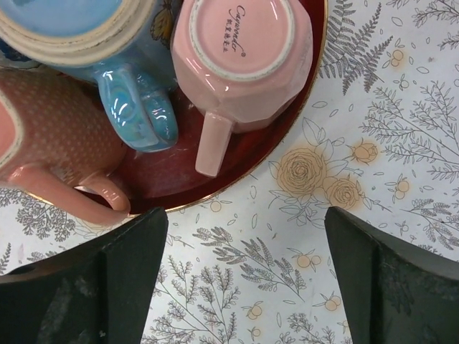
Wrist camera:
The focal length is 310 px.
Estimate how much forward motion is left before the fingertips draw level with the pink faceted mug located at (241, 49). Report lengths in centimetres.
5.3
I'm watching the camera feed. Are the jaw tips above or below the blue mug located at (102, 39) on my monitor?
below
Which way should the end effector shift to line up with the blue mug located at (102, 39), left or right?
left
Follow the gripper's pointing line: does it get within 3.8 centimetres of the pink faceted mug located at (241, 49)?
no
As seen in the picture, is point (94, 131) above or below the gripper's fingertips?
above
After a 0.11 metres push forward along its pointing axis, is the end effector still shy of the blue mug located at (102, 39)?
no
